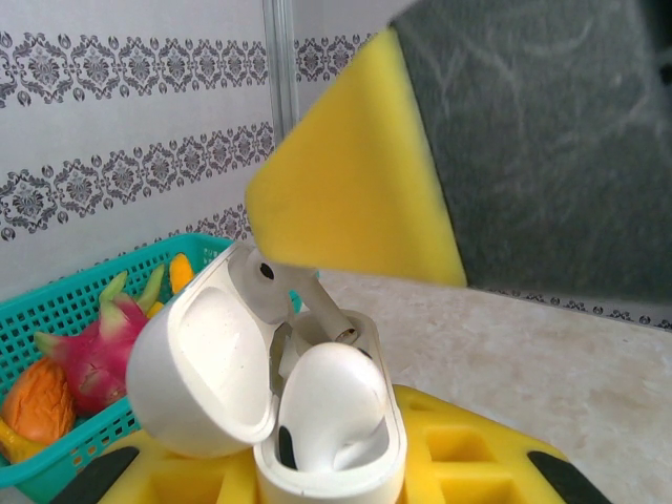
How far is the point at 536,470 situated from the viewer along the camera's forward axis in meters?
0.06

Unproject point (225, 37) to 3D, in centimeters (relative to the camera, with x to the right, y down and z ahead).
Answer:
(-16.4, -34.6, 65.0)

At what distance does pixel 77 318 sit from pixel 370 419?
1.772 ft

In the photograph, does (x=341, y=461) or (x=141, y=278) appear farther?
(x=141, y=278)

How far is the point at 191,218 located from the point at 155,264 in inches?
4.40

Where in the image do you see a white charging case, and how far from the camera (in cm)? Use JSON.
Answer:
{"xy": [347, 462], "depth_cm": 6.4}

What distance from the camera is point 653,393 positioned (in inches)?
16.83

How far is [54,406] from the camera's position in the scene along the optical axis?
37.3cm

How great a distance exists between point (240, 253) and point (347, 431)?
0.04 m

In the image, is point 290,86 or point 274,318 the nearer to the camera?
point 274,318

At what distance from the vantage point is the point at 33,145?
451 millimetres

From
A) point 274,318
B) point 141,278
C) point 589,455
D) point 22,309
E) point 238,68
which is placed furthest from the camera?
point 238,68

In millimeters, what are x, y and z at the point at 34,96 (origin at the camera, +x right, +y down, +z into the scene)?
(-320, -173, 443)

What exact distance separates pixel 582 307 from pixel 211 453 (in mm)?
710

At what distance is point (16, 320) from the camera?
44.9cm

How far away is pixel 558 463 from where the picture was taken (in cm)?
6.6

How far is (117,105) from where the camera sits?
524 millimetres

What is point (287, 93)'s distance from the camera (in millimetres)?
759
